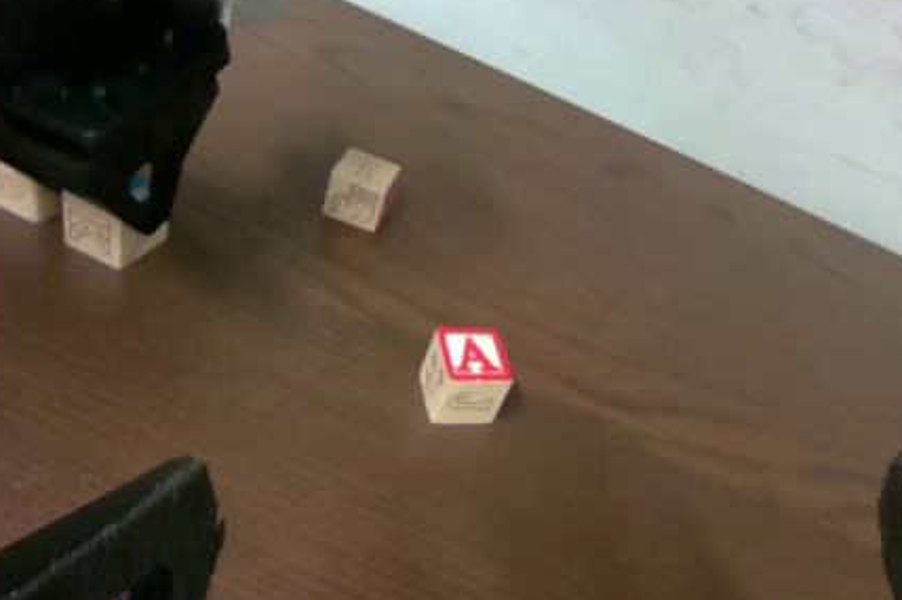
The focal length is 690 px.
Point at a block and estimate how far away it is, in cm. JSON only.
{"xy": [466, 365], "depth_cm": 28.8}
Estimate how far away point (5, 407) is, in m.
0.237
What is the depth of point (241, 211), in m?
0.352
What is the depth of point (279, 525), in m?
0.240
